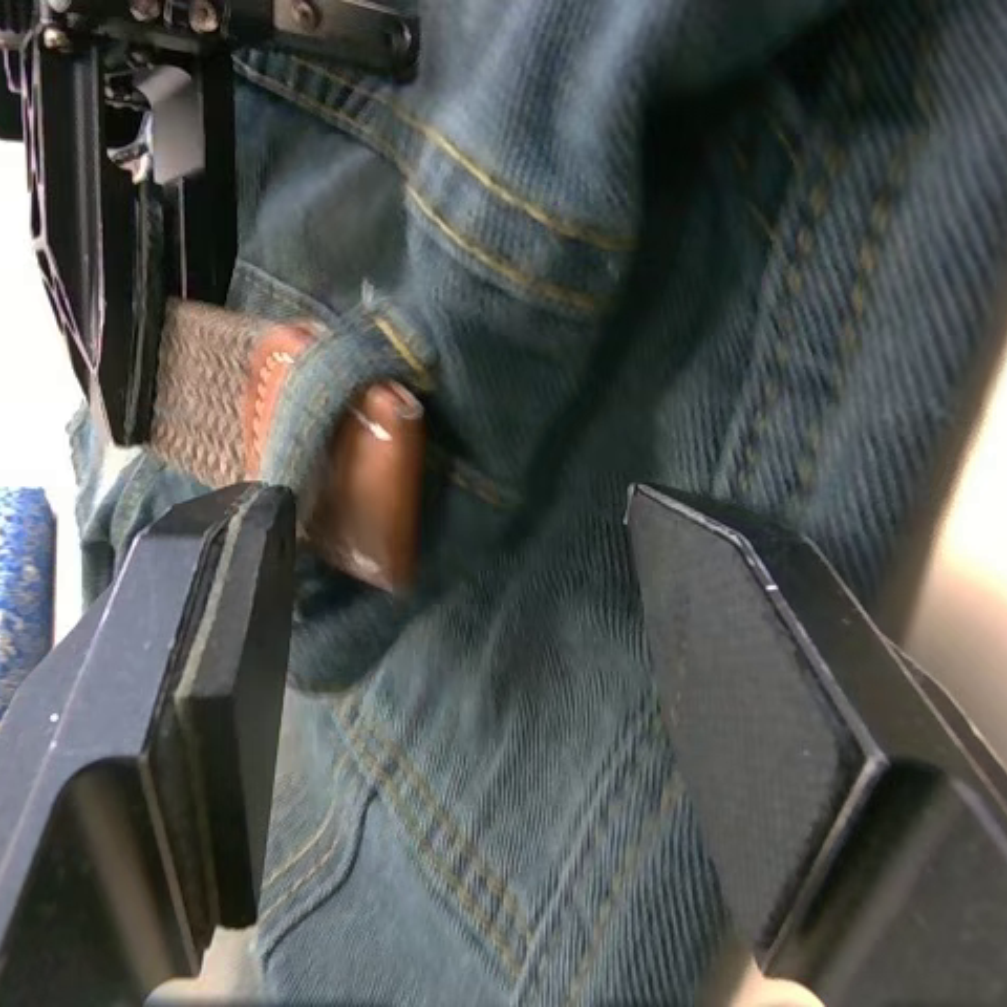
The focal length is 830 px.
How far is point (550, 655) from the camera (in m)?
0.12
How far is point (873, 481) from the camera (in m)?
0.08
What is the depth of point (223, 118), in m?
0.17
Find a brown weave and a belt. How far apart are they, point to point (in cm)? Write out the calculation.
Brown weave: at (198, 439), depth ≈ 15.5 cm
Belt: at (227, 366), depth ≈ 14.5 cm
Offset in the image plane ≈ 1.4 cm
Depth offset = 15.5 - 14.5 = 1.0 cm
Total distance = √(offset in the image plane² + depth offset²) = √(1.4² + 1.0²) = 1.7 cm
